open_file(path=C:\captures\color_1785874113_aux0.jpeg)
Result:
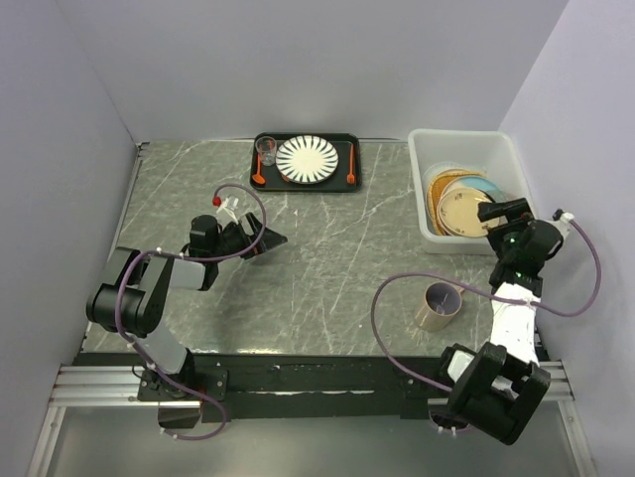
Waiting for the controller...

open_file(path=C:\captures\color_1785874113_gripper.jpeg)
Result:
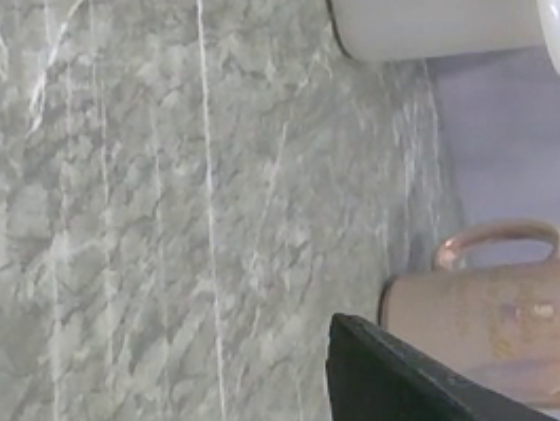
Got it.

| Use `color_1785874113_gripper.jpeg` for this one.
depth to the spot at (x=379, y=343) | 13cm |
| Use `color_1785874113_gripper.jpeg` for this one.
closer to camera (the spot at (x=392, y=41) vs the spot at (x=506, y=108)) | The spot at (x=392, y=41) |
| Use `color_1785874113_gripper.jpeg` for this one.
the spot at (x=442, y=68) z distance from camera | 79cm |
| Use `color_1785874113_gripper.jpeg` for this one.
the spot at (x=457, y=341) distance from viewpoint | 50cm |
